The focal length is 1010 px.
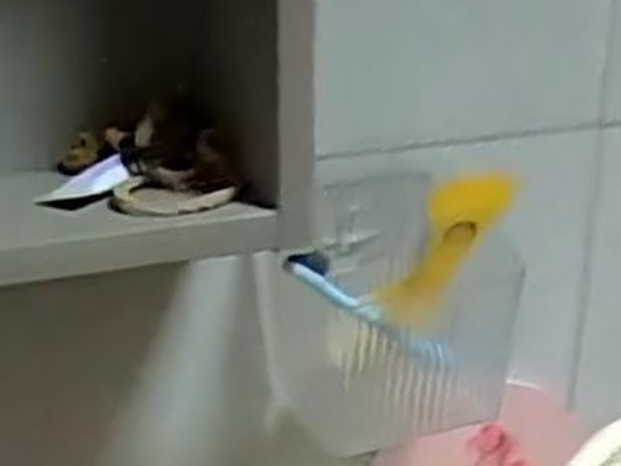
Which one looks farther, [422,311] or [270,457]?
[270,457]

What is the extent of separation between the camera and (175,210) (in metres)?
0.38

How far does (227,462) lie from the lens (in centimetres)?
55.4

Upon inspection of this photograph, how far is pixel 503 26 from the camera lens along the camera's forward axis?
55.1cm

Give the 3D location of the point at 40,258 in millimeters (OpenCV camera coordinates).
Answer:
(-95, 9, 351)

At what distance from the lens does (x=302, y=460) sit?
0.57 metres

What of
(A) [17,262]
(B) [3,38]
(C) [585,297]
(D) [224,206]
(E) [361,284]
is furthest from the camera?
(C) [585,297]

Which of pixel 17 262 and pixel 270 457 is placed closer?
pixel 17 262

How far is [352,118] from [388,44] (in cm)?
3.9

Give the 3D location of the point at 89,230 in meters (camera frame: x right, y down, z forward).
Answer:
(-0.082, -0.001, 0.371)

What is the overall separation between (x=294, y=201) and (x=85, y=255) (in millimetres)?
82

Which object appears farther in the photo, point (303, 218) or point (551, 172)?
point (551, 172)

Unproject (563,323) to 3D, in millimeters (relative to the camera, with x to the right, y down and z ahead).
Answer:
(153, 55, 627)

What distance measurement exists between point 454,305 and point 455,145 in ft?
0.38

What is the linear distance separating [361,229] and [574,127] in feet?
0.46

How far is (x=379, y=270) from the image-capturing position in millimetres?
551

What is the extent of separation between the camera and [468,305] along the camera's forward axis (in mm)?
486

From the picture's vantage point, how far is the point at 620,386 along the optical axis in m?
0.66

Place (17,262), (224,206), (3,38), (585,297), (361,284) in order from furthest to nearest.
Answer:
(585,297) → (361,284) → (3,38) → (224,206) → (17,262)

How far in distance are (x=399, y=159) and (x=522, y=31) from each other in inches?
3.81

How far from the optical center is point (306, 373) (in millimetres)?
534

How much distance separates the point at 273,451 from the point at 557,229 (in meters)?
0.21

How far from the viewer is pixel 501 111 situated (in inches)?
22.70
